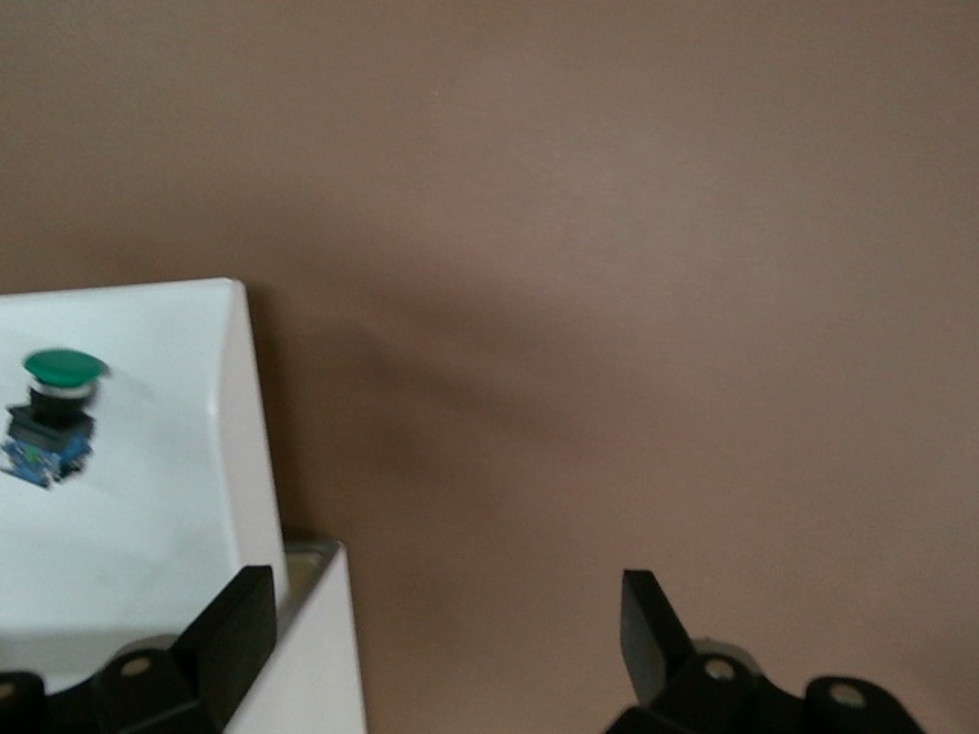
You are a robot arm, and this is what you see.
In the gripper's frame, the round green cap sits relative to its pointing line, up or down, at 39 mm up.
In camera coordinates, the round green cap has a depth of 348 mm.
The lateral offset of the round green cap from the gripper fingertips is 245 mm to the left.
